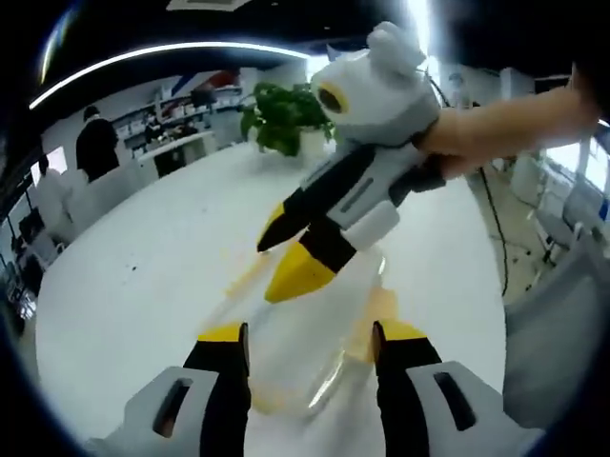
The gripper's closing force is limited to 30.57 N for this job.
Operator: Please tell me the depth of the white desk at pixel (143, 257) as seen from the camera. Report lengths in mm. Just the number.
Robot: 310
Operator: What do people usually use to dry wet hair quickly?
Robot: A hair dryer
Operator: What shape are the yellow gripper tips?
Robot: They are tapered, narrowing to a point.
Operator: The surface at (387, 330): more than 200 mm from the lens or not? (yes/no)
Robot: No.
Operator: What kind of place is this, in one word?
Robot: Office
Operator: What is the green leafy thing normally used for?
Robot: It is a plant, normally used as decoration.
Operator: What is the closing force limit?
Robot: 30.57 N
